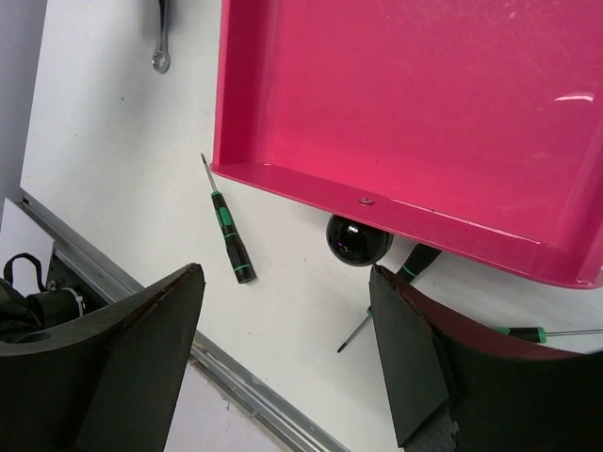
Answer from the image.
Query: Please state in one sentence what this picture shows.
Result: The picture shows a white work surface holding a bright pink open container, several screwdrivers, a wrench and a glossy black round object, with dark gripper fingers in the foreground.
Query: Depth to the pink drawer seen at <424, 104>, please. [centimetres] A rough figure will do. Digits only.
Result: 16
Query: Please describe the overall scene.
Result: The camera looks down on a white table with a metallic strip along its edge, and two dark gripper fingers extend into the view from the bottom. A bright pink open container occupies the upper right, with black and green screwdrivers and a shiny black round object lying close to it. The end of a metal wrench is visible at the upper left, and some dark equipment with a cable appears beyond the table edge at the lower left.
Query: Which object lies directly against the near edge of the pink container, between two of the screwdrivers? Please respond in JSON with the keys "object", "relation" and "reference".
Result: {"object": "shiny black round object", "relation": "next to", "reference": "pink container"}
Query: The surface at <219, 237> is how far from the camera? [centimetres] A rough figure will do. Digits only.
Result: 39
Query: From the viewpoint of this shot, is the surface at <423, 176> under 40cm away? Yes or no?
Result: Yes.
